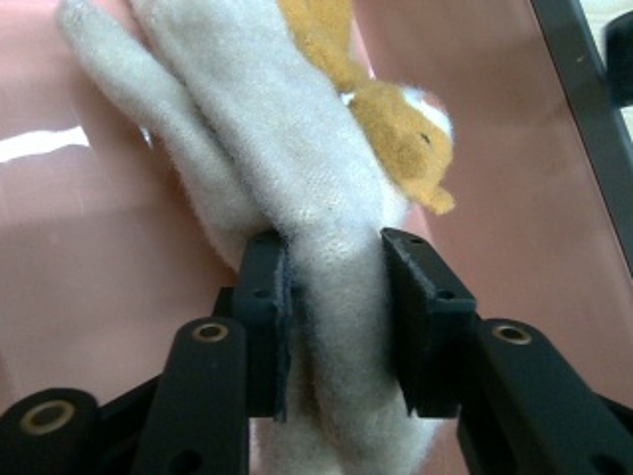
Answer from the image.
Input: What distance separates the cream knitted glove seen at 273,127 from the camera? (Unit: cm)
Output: 9.8 centimeters
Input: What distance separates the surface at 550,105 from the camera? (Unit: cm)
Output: 15.1 centimeters
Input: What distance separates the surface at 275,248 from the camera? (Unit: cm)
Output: 9.1 centimeters
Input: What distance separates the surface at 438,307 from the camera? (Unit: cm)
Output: 7.2 centimeters
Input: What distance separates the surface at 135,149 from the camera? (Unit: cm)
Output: 15.4 centimeters
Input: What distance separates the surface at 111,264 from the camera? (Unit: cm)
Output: 14.4 centimeters
